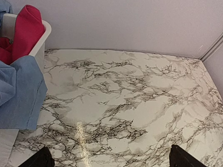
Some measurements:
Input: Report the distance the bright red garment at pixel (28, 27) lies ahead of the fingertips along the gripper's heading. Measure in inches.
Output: Looks like 8 in.
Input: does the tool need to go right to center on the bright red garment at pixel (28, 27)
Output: Nope.
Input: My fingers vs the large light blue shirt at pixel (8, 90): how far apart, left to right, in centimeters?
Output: 12 cm to the left, more or less.
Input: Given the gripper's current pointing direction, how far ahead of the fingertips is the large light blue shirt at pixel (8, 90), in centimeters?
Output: About 6 cm, forward only.
